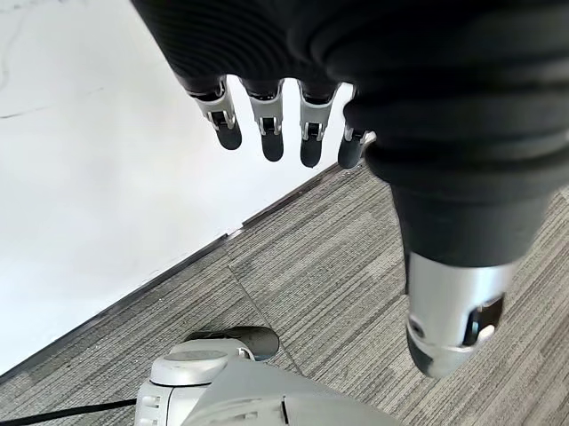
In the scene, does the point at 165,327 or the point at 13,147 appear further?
the point at 165,327

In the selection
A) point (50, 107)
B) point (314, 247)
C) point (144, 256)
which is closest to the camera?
point (50, 107)

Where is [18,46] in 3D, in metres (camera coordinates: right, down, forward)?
(-0.144, -0.096, 0.144)

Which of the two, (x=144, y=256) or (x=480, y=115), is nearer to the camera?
(x=480, y=115)

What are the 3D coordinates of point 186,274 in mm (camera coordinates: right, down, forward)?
(-206, 91, 549)

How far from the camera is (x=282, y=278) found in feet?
1.91

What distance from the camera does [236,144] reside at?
172 millimetres

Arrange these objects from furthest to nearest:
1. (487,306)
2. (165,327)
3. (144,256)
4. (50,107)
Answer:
(165,327), (144,256), (50,107), (487,306)

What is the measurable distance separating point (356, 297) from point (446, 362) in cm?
54.8

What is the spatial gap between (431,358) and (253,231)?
1.743 ft

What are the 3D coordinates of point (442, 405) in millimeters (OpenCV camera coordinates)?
(312, 366, 579)

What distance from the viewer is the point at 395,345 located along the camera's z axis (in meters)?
0.59

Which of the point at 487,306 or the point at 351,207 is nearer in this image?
the point at 487,306

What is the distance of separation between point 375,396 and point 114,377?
48.6 centimetres

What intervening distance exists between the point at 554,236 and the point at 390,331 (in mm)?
556

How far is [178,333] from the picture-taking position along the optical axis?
523mm

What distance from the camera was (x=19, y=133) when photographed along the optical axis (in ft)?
0.59

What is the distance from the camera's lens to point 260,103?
0.13 m

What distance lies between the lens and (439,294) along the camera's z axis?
0.216 ft

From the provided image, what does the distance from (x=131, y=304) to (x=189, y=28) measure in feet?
1.85

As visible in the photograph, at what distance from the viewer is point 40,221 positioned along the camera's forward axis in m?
0.25

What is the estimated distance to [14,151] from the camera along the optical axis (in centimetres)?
18.9

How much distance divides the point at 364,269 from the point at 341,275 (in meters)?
0.06
